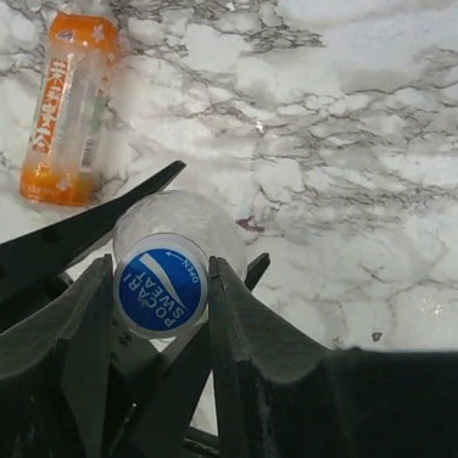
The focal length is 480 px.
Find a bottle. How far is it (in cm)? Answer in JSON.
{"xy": [56, 174], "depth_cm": 42.7}
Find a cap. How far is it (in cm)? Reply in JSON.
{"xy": [160, 288], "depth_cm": 14.4}
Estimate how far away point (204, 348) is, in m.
0.21
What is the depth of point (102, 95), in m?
0.44
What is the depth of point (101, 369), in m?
0.11
